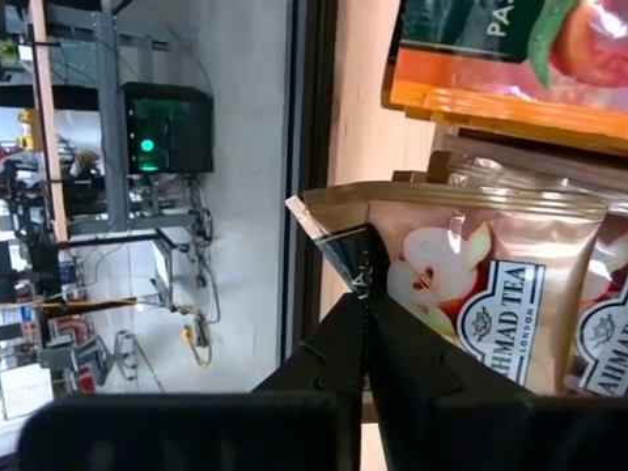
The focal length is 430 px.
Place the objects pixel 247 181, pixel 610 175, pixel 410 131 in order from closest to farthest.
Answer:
pixel 610 175 < pixel 410 131 < pixel 247 181

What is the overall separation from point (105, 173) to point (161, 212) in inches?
18.89

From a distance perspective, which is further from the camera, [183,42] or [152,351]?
[152,351]

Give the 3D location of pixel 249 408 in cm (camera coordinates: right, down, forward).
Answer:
(-0.5, 1.4, 3.5)

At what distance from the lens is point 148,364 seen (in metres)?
4.048

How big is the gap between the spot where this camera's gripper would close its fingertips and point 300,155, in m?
0.143

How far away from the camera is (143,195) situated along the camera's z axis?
9.467 feet

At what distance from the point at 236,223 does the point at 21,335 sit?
1.566 m

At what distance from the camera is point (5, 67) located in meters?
2.456

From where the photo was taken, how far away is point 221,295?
2777mm

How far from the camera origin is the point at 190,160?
2.546m

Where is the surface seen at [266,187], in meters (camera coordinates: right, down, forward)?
(-0.232, -0.235, 2.100)

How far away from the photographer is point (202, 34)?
2.548 meters

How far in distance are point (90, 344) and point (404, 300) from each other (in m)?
4.840

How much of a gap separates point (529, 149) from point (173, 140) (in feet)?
8.486

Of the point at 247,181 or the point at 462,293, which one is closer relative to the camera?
the point at 462,293

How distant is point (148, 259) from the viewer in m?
3.494

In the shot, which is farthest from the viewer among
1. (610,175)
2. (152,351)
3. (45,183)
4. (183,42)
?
(152,351)

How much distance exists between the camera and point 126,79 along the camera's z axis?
8.990ft

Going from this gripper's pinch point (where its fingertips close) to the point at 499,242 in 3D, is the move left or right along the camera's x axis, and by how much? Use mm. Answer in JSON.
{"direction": "right", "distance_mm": 26}

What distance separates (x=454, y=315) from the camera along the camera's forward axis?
0.095 meters

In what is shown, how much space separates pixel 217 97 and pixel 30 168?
1326 mm

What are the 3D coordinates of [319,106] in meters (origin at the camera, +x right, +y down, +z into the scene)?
(0.003, -0.070, 0.230)

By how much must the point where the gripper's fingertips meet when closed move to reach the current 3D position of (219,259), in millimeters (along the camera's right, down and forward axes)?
(-615, 134, 2616)

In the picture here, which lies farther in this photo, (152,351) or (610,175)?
(152,351)

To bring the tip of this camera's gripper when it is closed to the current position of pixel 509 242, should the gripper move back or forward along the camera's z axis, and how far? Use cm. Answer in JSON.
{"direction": "back", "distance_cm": 2.0}

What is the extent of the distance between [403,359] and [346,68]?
178 mm
